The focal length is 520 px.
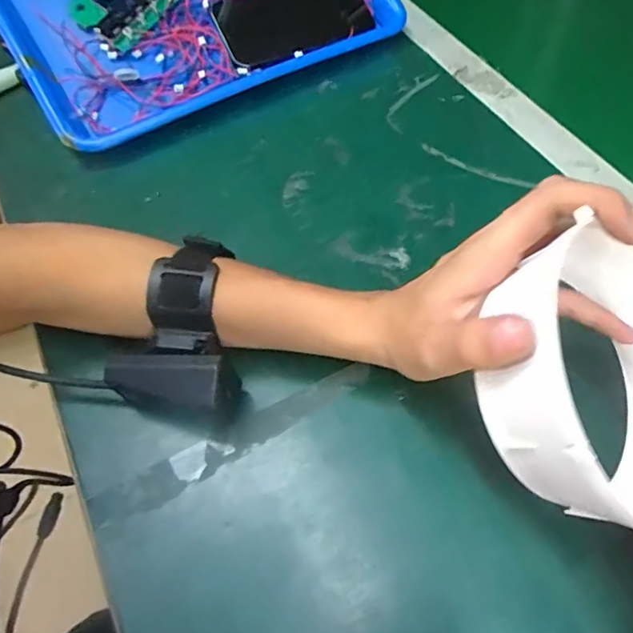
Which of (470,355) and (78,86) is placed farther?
(78,86)

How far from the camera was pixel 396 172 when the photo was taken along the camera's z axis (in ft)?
1.34

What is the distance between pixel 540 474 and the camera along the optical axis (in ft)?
0.65

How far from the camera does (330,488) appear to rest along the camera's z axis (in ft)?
0.96

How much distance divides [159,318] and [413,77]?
32.9 centimetres

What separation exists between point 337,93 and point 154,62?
0.537 feet

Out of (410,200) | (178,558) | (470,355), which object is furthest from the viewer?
(410,200)

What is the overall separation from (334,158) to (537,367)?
29.2cm

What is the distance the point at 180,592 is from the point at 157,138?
33.9 centimetres

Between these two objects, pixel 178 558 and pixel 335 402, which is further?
pixel 335 402

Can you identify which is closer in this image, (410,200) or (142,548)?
(142,548)

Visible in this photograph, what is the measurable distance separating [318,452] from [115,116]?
348mm

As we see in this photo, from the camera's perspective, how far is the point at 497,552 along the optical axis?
0.859ft

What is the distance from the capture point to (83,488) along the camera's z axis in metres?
0.32

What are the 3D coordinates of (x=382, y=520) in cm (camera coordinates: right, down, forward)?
(3.7, 10.8, 28.0)

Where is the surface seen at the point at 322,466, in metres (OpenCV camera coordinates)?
(0.005, 0.083, 0.299)

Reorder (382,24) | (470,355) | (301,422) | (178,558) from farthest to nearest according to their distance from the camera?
(382,24), (301,422), (178,558), (470,355)

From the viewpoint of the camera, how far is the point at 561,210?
8.06 inches

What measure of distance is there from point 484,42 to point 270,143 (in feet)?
2.77

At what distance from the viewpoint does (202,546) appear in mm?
287

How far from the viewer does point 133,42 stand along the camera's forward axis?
0.48 m

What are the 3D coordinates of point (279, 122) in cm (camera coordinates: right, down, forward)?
(-2.9, -16.9, 45.2)

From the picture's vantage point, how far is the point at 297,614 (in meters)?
0.27
